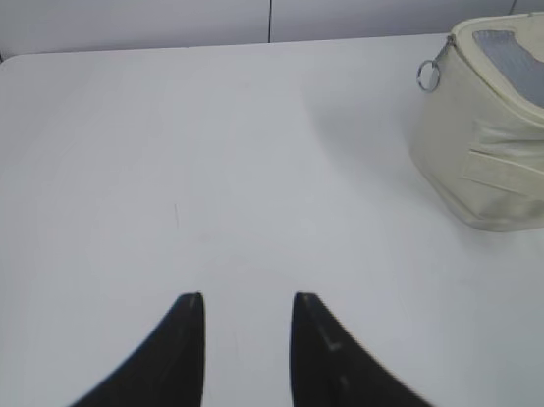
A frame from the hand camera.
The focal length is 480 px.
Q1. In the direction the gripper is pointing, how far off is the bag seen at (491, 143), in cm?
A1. 28.3 cm

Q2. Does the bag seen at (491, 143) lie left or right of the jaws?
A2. right

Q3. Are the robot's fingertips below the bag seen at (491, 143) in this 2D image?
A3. yes

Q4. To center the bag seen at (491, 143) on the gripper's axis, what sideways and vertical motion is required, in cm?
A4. right 20.1 cm, then down 2.6 cm

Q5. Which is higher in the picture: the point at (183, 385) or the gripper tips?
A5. the gripper tips

